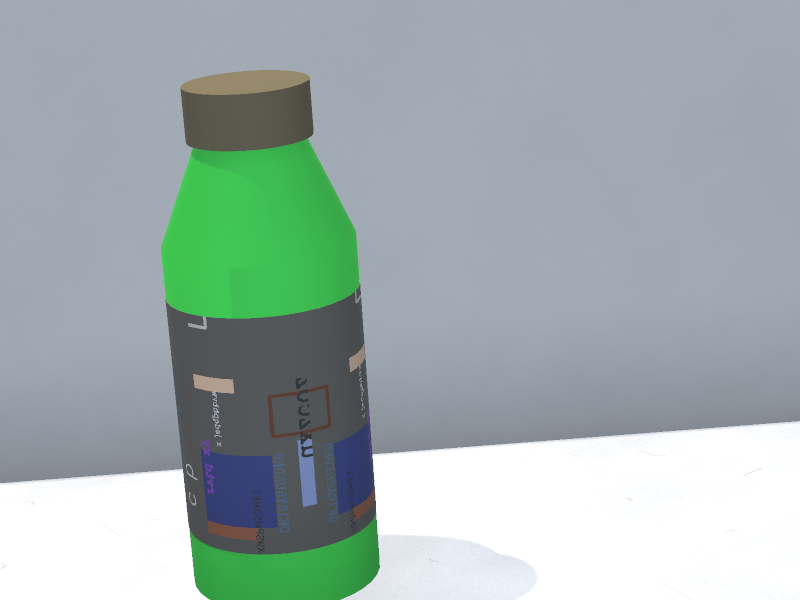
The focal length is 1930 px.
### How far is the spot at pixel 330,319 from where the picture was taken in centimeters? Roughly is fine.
45

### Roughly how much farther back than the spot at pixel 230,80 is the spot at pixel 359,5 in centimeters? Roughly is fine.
8

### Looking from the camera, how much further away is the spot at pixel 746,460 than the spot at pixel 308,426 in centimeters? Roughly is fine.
8

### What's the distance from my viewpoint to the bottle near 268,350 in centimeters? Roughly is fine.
44

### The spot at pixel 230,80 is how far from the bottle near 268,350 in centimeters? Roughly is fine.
6

